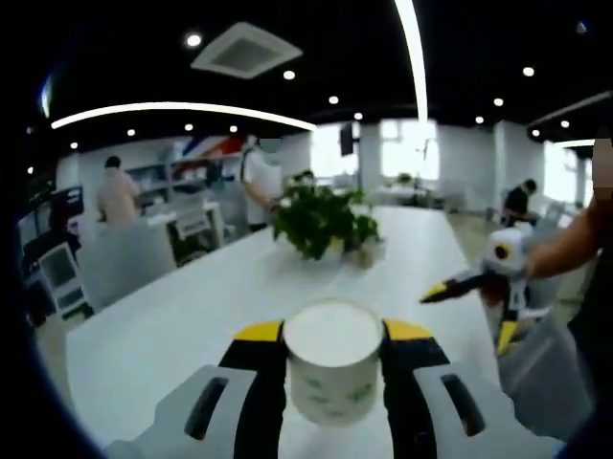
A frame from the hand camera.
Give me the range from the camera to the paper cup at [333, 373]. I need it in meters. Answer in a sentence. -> The paper cup at [333, 373] sits about 0.077 m away.
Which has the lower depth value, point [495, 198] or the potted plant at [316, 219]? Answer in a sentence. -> The potted plant at [316, 219] is in front.
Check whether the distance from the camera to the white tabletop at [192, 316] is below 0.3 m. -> No
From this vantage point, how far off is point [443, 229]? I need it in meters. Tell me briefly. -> 1.168 m.
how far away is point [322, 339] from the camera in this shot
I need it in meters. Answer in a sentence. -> It's roughly 0.088 m from the lens.
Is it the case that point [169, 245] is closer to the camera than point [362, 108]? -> Yes
